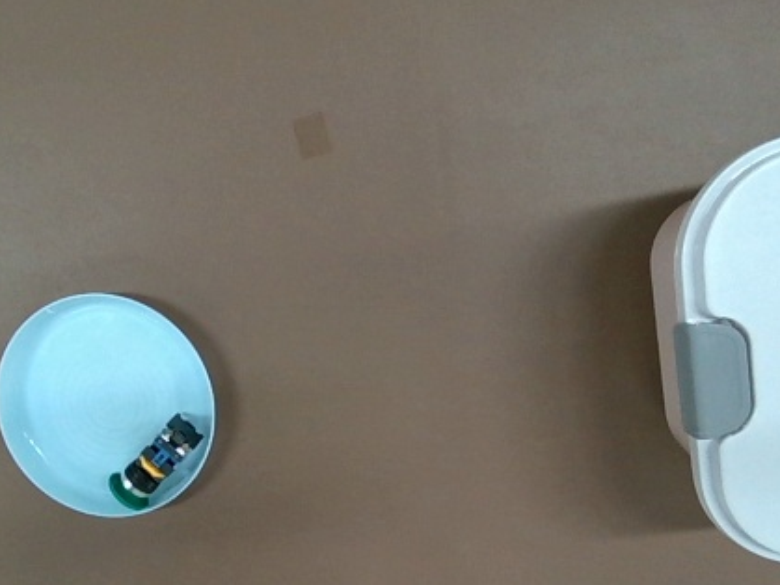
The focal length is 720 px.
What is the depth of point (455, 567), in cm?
59.0
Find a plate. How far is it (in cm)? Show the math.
Position in the image: (97, 369)
Opposite edges: (24, 324), (187, 487)
Apparent size = √((187 − 24)² + (487 − 324)²) = 231 px
True size ≈ 18.6 cm
Distance = focal length × true size / apparent size = 720 × 18.6 / 231 = 58.0 cm
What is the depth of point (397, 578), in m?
0.60
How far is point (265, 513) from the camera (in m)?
0.60
